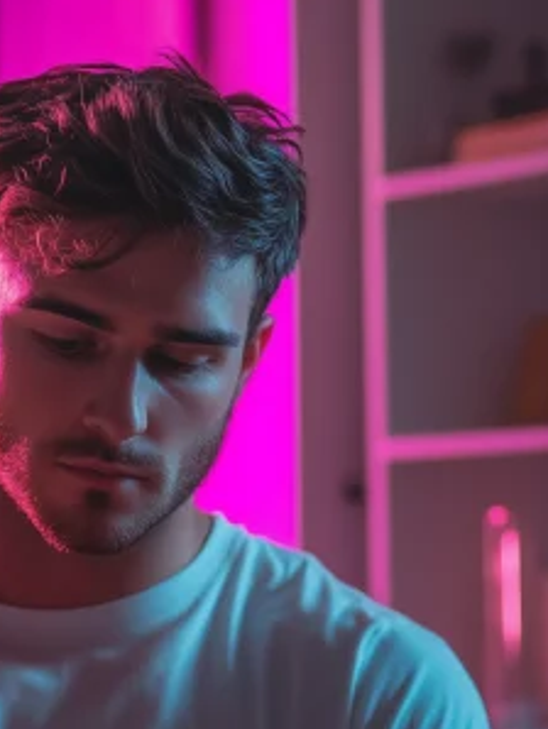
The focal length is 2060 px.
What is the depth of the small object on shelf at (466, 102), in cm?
270.7
